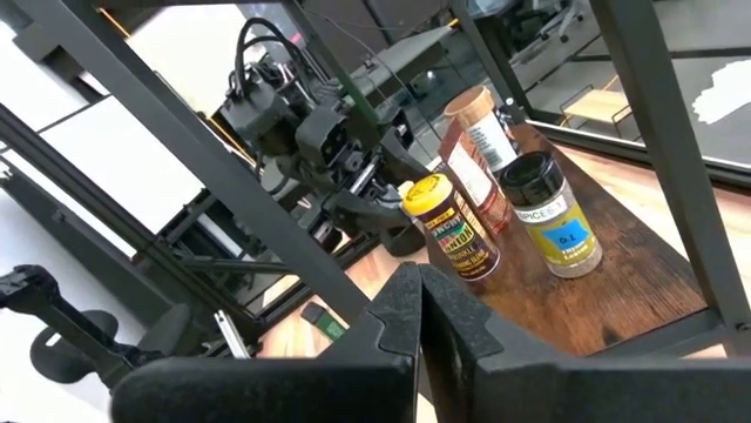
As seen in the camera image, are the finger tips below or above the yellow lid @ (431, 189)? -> below
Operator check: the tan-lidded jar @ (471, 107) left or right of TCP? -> right
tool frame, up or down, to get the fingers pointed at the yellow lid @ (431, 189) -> down
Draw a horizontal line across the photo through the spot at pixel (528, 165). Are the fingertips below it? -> yes
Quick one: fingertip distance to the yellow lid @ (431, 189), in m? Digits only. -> 0.247
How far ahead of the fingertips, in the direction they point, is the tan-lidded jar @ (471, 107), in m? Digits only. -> 0.376
